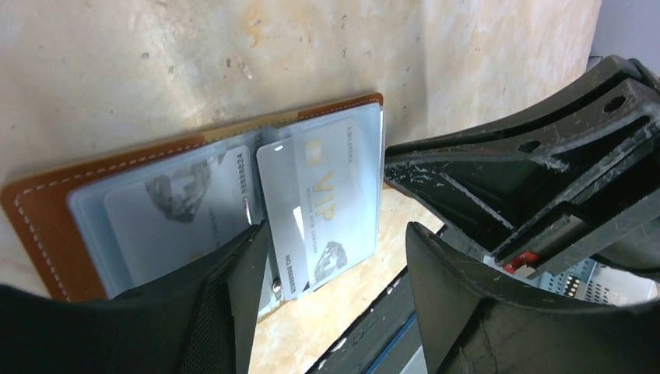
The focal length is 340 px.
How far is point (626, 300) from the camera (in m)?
0.60
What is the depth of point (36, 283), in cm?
10.5
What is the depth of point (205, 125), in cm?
12.7
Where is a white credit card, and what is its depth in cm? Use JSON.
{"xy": [180, 213], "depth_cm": 12.0}
